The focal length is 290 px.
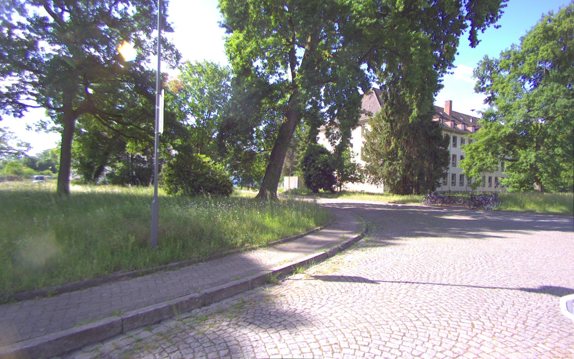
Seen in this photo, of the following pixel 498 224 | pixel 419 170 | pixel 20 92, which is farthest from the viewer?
pixel 419 170

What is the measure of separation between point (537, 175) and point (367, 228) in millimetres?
38737

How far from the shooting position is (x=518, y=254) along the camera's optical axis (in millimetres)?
6660

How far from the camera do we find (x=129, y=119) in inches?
782

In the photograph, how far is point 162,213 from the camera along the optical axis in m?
7.07

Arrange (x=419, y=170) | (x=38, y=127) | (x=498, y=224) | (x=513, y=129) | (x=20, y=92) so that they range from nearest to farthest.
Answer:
(x=498, y=224) → (x=20, y=92) → (x=419, y=170) → (x=513, y=129) → (x=38, y=127)

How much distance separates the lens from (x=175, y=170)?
2337 cm

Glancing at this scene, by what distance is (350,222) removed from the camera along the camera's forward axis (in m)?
11.6

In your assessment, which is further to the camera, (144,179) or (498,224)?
(144,179)

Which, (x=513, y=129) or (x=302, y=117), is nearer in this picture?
(x=302, y=117)

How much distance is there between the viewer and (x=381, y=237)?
8.77 m

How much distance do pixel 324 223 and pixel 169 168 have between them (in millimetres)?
18889

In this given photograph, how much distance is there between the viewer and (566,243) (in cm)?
806

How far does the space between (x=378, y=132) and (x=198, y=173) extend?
863 inches

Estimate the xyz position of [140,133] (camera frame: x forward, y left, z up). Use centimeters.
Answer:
(2314, 1171, 360)

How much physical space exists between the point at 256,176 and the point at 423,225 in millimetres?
11178

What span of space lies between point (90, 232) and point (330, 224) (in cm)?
757

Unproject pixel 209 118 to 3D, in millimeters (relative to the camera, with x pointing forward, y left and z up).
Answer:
(37254, 10084, 7662)

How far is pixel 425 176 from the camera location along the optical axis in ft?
101

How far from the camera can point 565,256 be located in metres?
6.54

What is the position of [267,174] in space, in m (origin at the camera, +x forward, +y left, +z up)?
(19.55, 1.46, 0.45)

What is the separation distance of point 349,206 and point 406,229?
31.7 feet

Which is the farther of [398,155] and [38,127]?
[38,127]
